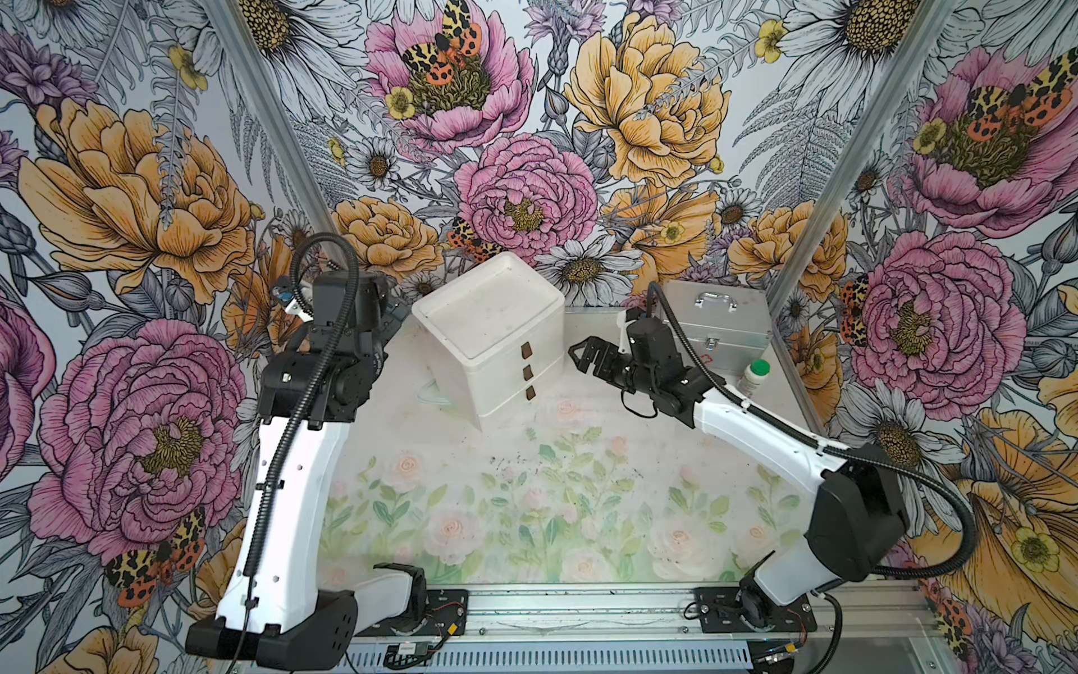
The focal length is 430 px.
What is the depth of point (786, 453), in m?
0.492
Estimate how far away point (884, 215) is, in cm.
86.1
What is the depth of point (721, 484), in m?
0.918
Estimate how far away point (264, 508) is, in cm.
36.8
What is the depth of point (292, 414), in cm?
37.9
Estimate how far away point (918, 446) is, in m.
0.785
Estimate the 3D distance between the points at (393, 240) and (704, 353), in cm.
83.8
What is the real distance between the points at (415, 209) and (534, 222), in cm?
28.8
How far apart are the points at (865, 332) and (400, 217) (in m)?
1.093
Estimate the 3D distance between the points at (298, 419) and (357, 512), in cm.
58.1
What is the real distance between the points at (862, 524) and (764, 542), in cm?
45.5
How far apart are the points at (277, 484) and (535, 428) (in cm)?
65.2
